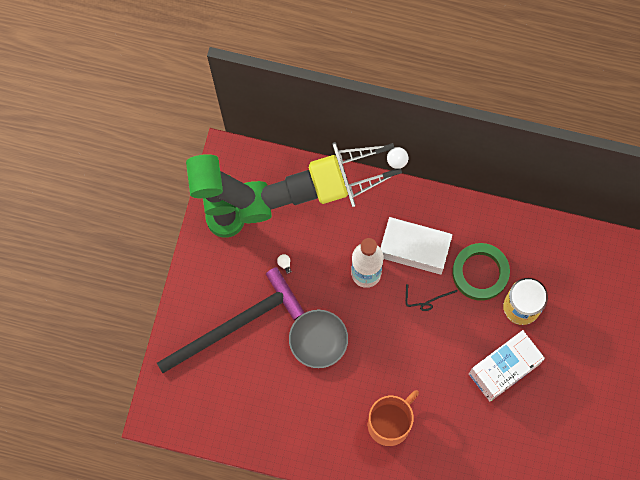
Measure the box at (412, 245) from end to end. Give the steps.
Physical size ≈ 12.9 cm
Edge pixels: (383, 237), (446, 254)
Apparent size = sqrt((446 - 383)^2 + (254 - 237)^2) = 65 px
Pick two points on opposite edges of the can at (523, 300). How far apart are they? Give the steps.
Physical size ≈ 7.0 cm
Edge pixels: (509, 292), (541, 310)
Apparent size = sqrt((541 - 509)^2 + (310 - 292)^2) = 37 px
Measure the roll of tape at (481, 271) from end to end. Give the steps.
Physical size ≈ 11.4 cm
Edge pixels: (461, 292), (500, 252)
Apparent size = sqrt((500 - 461)^2 + (292 - 252)^2) = 56 px
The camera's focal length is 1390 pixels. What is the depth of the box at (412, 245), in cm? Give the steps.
Distance from the camera = focal length * physical size / apparent size = 1390 * 12.9 / 65 = 275.9 cm
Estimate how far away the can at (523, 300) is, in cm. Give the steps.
Distance from the camera = focal length * physical size / apparent size = 1390 * 7.0 / 37 = 263.0 cm
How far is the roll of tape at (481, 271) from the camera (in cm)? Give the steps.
Distance from the camera = focal length * physical size / apparent size = 1390 * 11.4 / 56 = 283.0 cm
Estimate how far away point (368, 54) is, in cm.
361.2
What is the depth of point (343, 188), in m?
2.568
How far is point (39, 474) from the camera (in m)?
3.362
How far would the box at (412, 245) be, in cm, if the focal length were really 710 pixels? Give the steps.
Distance from the camera = focal length * physical size / apparent size = 710 * 12.9 / 65 = 140.9 cm
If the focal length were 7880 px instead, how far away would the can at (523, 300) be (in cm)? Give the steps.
Distance from the camera = focal length * physical size / apparent size = 7880 * 7.0 / 37 = 1490.8 cm
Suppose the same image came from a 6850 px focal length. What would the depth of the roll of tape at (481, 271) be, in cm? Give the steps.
Distance from the camera = focal length * physical size / apparent size = 6850 * 11.4 / 56 = 1394.5 cm
